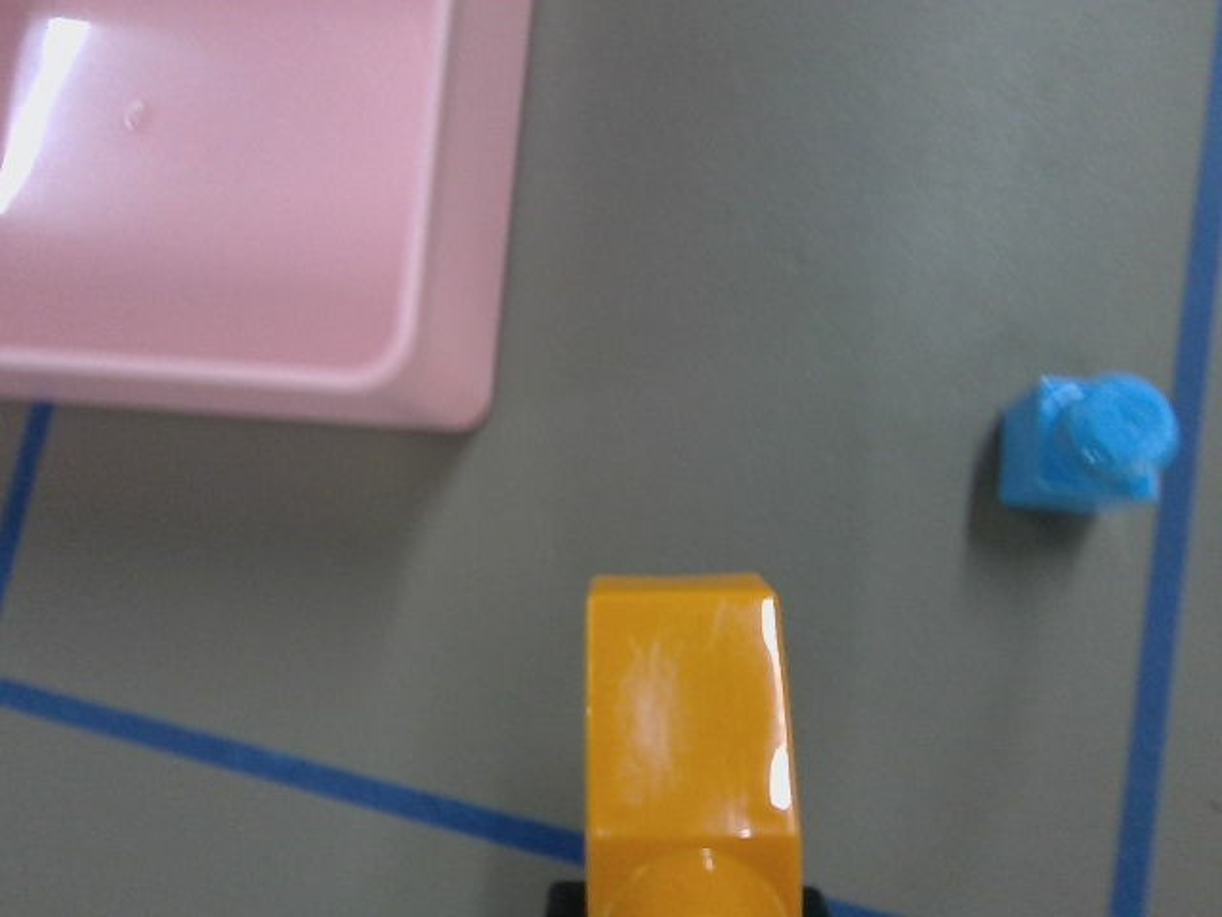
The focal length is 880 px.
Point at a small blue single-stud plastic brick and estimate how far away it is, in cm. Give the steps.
Location: (1089, 444)
Opposite edges: (1003, 444), (1177, 444)
Size in pixels = 1177 - 1003 = 174 px
Actual size ≈ 5.0 cm
Depth = focal length · actual size / size in pixels = 880 · 5.0 / 174 = 25.3 cm
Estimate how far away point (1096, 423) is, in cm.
23.9
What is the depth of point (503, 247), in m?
0.314
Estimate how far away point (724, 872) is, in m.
0.140
